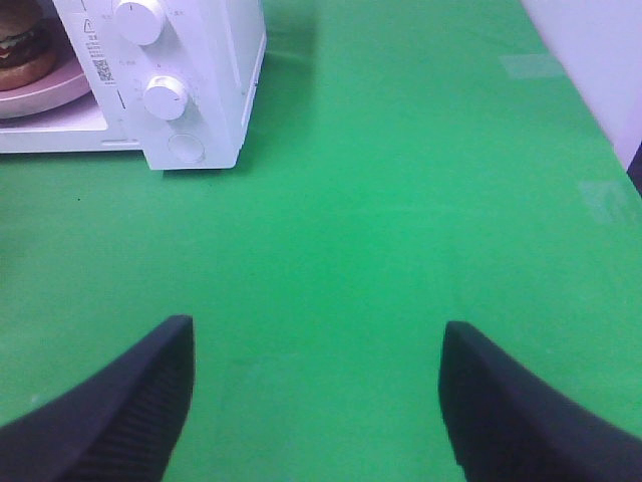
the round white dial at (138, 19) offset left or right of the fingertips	0.136 meters left
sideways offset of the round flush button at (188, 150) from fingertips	0.127 meters left
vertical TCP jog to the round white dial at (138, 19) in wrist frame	0.079 meters up
